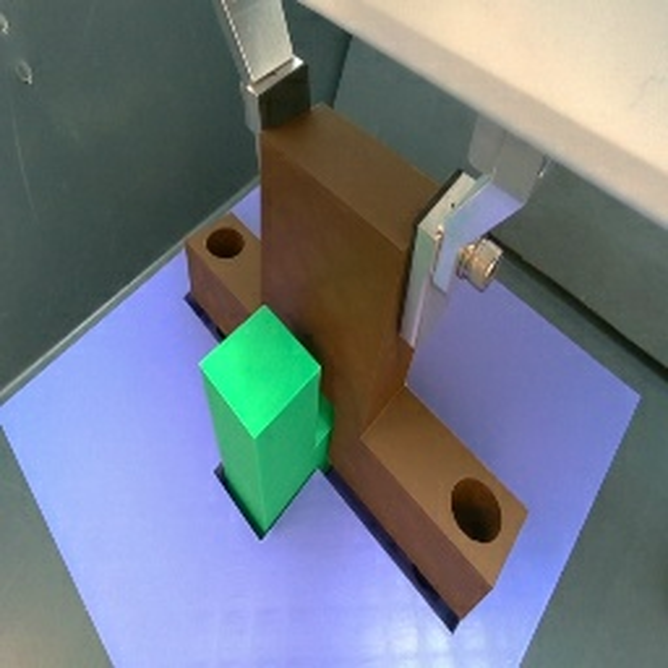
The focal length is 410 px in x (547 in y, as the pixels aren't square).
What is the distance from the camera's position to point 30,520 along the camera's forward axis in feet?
0.753

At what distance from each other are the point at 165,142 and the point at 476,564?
0.922 ft

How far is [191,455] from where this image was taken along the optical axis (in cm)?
19.1

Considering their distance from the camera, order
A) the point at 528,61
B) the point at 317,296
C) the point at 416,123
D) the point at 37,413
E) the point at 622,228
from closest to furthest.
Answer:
the point at 528,61 → the point at 317,296 → the point at 37,413 → the point at 622,228 → the point at 416,123

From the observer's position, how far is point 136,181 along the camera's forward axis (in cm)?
28.8

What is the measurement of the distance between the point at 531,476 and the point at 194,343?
174 mm

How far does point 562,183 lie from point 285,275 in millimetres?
233

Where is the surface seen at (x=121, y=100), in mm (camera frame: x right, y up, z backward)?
(-135, 115, -266)

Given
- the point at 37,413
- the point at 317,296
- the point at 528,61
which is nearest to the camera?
the point at 528,61

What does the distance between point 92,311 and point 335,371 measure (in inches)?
8.60

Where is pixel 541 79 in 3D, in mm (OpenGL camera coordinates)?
(34, 30, -64)

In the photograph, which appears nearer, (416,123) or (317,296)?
(317,296)

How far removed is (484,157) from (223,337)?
0.603 ft

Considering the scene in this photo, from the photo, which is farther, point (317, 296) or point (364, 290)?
point (317, 296)

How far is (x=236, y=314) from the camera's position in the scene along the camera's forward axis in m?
0.203

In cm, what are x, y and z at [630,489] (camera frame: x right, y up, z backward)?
(17.9, -6.9, -23.7)

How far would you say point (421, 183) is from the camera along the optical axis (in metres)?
0.128

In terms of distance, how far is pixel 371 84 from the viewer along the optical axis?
362 millimetres

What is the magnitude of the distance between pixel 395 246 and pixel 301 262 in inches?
1.80

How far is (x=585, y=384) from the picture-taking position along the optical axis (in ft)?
0.675

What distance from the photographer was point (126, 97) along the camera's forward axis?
0.877 ft

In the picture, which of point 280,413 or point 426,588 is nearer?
point 280,413

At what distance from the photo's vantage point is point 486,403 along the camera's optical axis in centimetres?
20.2
